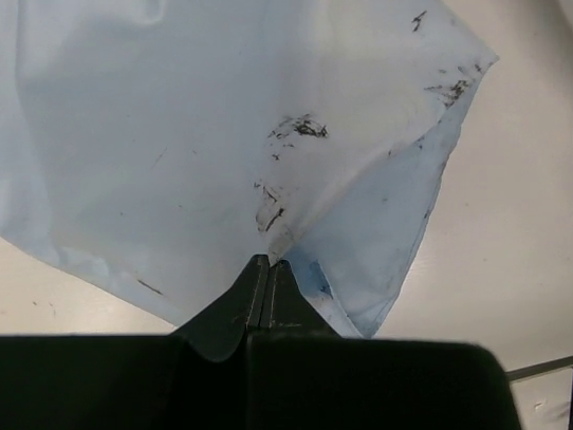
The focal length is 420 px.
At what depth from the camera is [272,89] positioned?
11.84 inches

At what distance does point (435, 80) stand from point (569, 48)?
6.09 inches

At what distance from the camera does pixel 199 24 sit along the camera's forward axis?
0.29 m

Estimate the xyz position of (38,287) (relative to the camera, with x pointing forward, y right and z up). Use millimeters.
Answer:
(323, -195, -58)

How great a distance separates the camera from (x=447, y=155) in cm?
35.8

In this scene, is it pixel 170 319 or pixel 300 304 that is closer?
pixel 300 304

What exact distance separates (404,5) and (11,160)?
1.005ft

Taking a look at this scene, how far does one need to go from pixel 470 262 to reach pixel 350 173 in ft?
0.56

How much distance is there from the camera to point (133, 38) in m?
0.28

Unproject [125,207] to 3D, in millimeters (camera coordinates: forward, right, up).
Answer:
(308, -120, 5)

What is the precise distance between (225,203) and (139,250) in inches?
3.01

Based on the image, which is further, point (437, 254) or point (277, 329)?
point (437, 254)

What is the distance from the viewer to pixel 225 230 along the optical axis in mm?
324

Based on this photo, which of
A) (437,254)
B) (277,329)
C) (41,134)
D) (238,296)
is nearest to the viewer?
(277,329)

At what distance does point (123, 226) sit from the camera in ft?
1.02

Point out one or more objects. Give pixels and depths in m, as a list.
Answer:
- pillowcase (211,100): 0.300 m

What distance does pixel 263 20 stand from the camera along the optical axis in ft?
0.95

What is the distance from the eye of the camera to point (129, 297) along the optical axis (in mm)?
328
